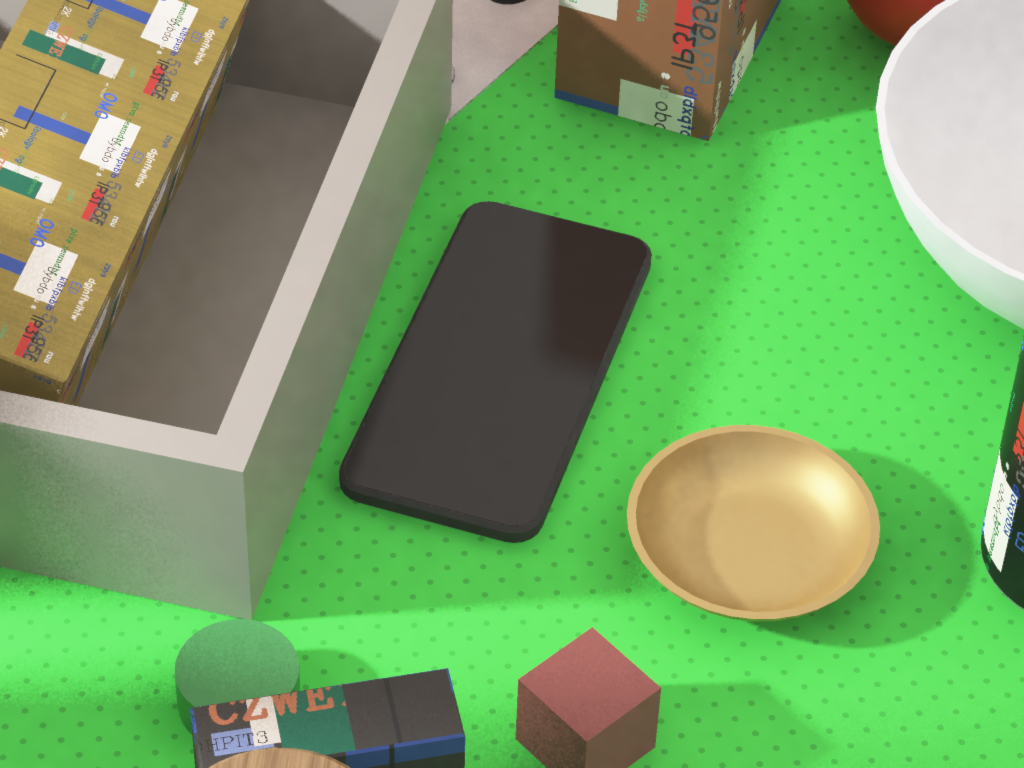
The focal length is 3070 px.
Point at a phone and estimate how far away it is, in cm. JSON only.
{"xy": [497, 372], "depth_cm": 108.5}
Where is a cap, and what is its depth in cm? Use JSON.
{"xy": [233, 665], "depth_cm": 98.2}
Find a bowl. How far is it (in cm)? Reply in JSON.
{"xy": [753, 522], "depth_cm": 104.6}
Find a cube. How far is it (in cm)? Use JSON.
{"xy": [587, 707], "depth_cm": 95.8}
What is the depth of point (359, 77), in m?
1.170
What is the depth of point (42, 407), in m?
0.977
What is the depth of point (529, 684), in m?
0.963
